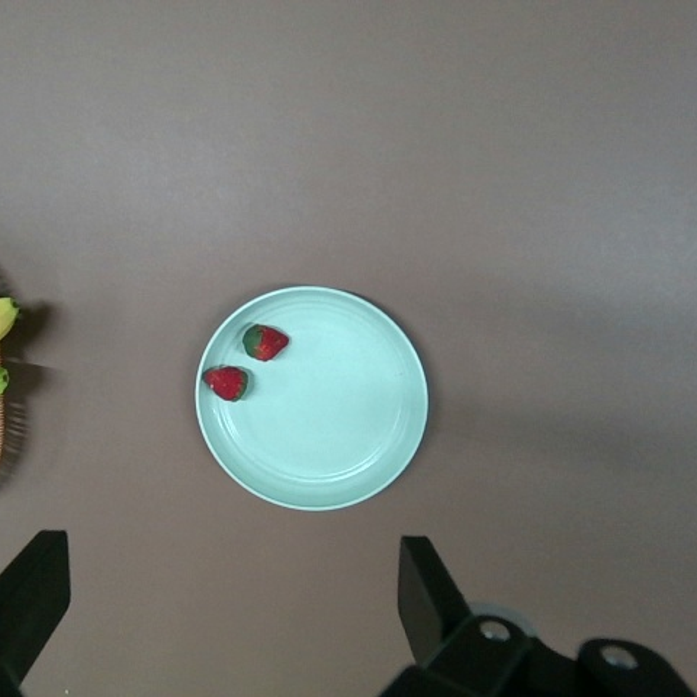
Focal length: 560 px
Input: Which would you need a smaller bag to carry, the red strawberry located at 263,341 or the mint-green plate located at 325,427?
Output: the red strawberry
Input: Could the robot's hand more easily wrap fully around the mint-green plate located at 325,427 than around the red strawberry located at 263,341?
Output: no
